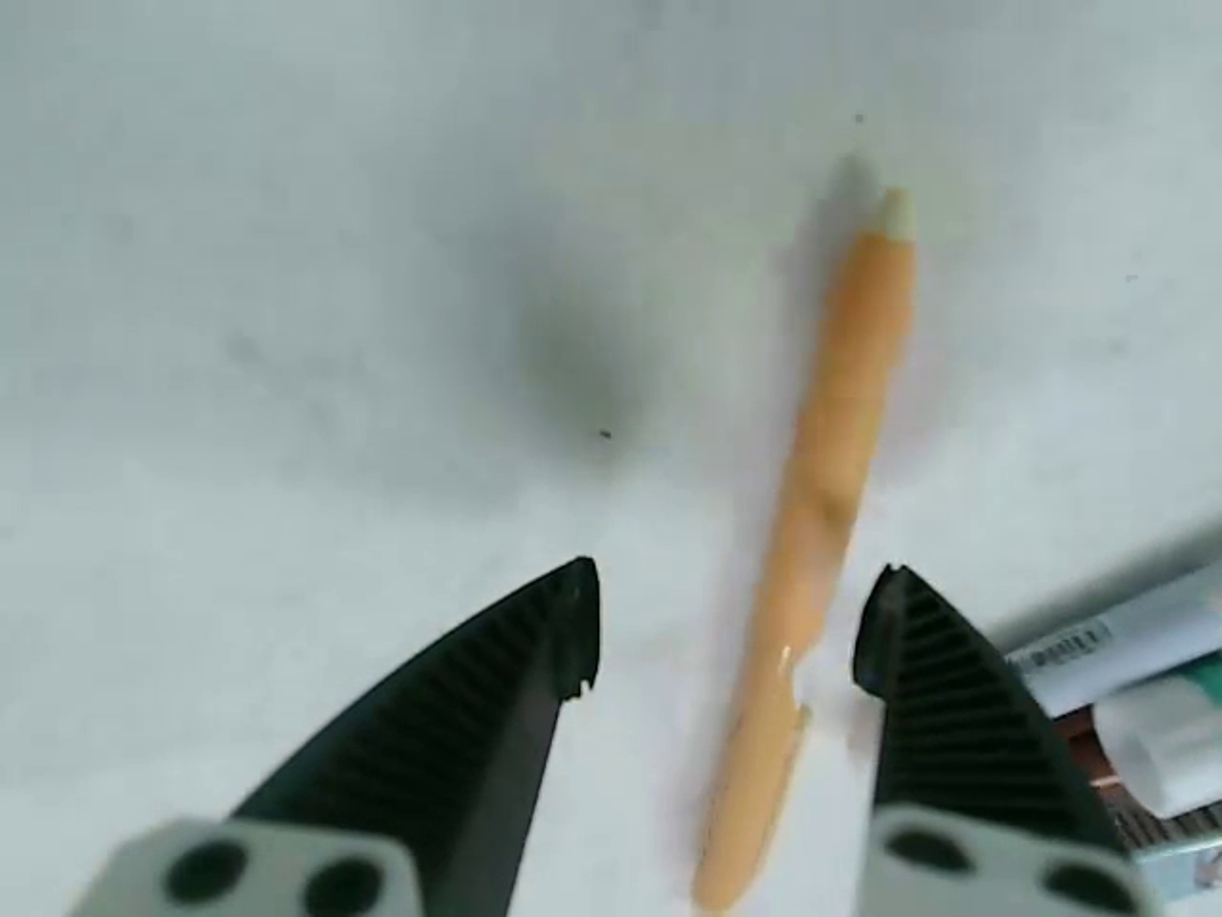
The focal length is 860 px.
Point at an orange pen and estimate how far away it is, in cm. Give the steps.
Location: (820, 518)
Endpoints: (770, 546), (842, 564)
Size in pixels = √((842 - 770)² + (564 - 546)²) = 74 px
Physical size ≈ 1.4 cm
Depth = focal length · physical size / size in pixels = 860 · 1.4 / 74 = 16.3 cm
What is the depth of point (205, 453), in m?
0.149
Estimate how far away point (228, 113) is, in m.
0.124
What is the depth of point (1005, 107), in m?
0.138
